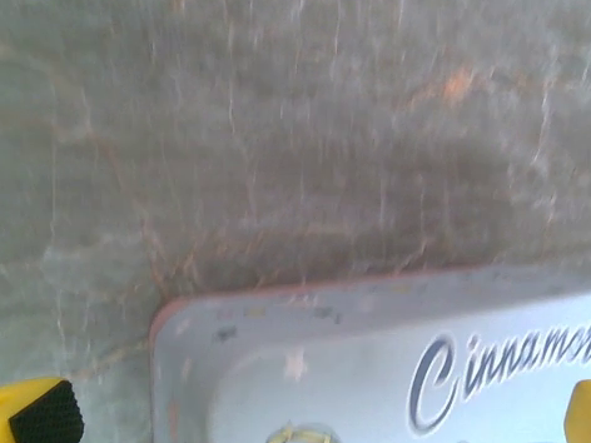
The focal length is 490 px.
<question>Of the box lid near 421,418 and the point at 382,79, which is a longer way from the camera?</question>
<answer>That's the point at 382,79.</answer>
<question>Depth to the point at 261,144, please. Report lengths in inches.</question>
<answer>Roughly 7.0 in.</answer>
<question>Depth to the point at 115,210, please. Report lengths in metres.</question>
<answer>The point at 115,210 sits about 0.158 m away.</answer>
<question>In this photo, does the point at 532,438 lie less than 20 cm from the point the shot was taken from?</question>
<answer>yes</answer>
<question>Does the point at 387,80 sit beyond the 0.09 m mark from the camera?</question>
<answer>yes</answer>
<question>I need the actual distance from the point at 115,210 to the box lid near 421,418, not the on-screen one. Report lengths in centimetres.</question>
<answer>Roughly 10.9 cm in a straight line.</answer>
